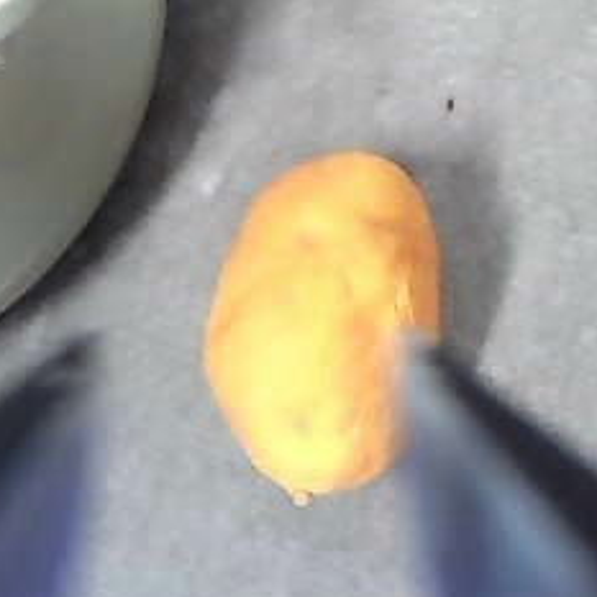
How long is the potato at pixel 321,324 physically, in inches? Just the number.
3.6
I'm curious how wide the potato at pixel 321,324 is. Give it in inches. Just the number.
2.1
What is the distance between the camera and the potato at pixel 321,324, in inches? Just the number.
11.5
